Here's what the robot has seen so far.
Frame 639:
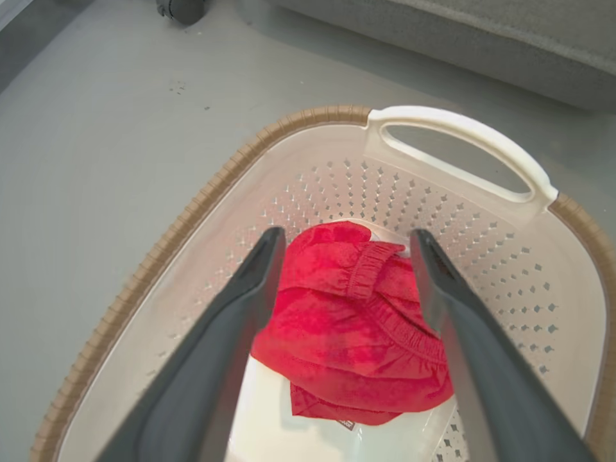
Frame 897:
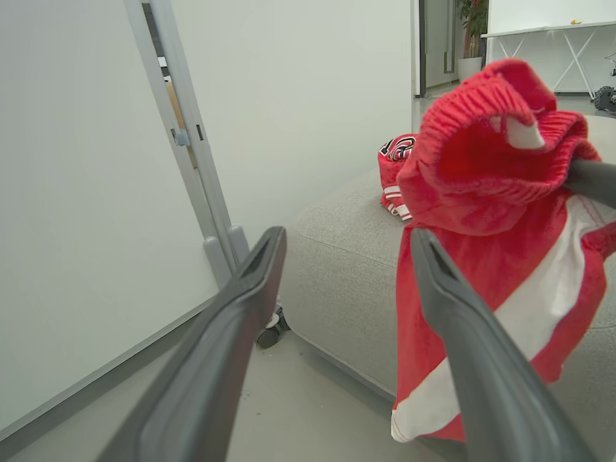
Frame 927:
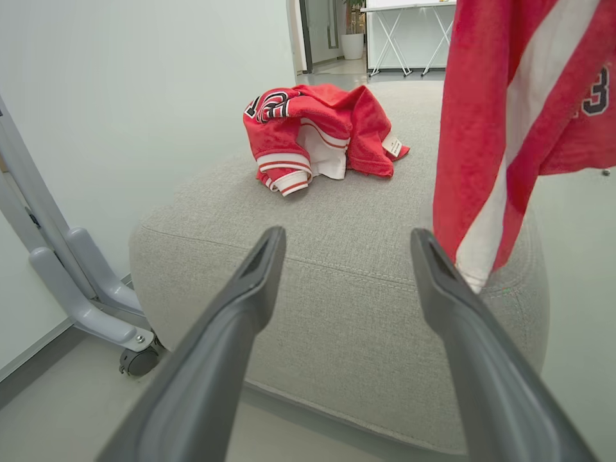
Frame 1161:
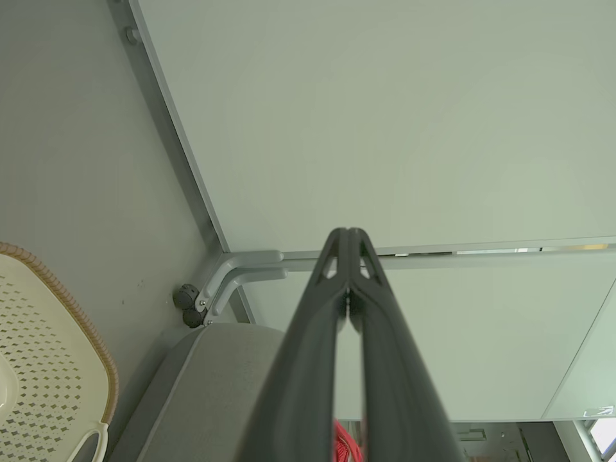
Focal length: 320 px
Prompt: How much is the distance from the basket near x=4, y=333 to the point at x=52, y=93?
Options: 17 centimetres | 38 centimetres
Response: 38 centimetres

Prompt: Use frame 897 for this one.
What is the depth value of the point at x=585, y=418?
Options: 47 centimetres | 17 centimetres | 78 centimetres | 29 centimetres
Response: 29 centimetres

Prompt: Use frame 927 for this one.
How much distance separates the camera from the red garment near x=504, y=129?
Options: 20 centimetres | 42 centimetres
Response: 20 centimetres

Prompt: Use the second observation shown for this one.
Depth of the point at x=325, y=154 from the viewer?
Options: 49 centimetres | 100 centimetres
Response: 100 centimetres

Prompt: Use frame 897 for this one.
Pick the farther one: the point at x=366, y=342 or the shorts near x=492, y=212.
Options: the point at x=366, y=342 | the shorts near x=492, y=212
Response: the point at x=366, y=342

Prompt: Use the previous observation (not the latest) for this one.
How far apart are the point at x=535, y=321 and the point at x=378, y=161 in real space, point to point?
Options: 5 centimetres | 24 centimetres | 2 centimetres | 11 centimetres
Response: 24 centimetres

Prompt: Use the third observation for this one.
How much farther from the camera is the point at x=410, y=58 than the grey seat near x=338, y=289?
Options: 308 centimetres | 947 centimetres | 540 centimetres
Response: 308 centimetres

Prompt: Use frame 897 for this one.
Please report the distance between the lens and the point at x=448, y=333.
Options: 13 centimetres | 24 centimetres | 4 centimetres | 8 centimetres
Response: 8 centimetres

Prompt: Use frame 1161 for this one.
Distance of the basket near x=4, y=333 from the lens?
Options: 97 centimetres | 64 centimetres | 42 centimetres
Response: 42 centimetres

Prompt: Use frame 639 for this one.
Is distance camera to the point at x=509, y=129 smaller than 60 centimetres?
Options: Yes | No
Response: Yes

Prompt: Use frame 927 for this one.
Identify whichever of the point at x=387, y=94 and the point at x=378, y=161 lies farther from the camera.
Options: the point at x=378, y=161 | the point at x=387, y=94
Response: the point at x=387, y=94

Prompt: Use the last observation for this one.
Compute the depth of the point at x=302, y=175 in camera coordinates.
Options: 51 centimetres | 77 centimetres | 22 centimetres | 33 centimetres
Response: 77 centimetres

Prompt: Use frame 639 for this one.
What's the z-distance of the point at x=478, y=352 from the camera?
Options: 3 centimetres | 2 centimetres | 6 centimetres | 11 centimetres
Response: 6 centimetres

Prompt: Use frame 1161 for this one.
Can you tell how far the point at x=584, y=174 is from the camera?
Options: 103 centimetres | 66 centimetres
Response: 66 centimetres

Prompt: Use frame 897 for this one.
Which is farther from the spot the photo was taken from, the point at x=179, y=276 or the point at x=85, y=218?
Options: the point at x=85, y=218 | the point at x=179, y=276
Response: the point at x=179, y=276

